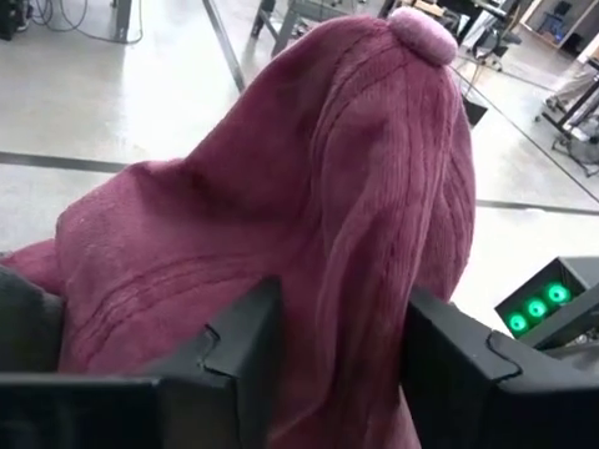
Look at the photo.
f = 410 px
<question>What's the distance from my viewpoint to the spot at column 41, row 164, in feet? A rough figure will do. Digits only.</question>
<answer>5</answer>
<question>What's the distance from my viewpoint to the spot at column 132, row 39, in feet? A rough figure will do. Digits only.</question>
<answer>9</answer>
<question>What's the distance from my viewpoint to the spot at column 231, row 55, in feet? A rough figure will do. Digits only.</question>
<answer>10</answer>
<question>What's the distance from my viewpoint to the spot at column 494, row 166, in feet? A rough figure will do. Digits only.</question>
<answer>11</answer>
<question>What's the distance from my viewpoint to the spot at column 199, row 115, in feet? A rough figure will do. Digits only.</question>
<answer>8</answer>
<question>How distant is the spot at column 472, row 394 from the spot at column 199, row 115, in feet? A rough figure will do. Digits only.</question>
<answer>8</answer>
